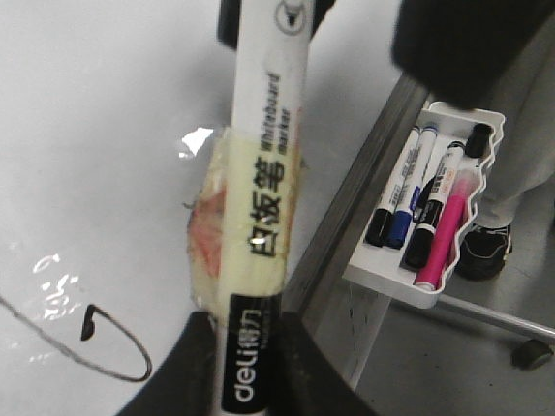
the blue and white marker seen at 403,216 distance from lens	0.426 m
